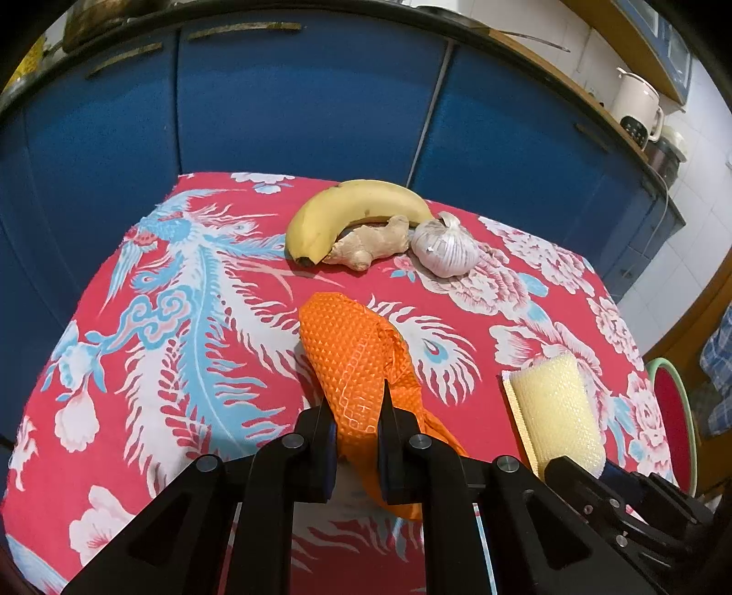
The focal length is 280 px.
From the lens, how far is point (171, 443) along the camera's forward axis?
0.333 ft

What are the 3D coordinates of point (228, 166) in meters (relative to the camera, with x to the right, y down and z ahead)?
(-0.201, -0.224, 0.357)

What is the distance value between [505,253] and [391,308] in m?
0.167

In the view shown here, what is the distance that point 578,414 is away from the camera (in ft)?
0.397

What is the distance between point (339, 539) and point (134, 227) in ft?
0.952

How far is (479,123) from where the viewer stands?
0.352m

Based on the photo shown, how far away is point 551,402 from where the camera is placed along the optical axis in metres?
0.132

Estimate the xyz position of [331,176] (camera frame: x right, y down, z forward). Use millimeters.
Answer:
(-45, -215, 408)

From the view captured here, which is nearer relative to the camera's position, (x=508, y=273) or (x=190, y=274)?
(x=190, y=274)

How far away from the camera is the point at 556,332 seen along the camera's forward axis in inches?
7.99

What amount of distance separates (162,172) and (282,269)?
0.354 m

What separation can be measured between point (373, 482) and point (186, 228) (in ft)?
0.760

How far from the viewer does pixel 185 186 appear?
9.90 inches

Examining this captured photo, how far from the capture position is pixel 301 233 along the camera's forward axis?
0.176m

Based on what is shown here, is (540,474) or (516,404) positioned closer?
(540,474)

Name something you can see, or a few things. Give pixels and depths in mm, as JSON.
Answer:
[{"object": "ginger root", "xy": [375, 240], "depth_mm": 198}, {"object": "banana", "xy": [348, 206], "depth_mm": 206}, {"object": "crumpled orange plastic bag", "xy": [357, 362], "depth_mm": 99}, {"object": "garlic bulb", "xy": [446, 247], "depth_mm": 194}, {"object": "red flowered tablecloth", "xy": [151, 321], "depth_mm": 140}]

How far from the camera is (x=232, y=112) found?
293 mm

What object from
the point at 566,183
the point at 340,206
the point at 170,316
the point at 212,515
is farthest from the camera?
the point at 566,183
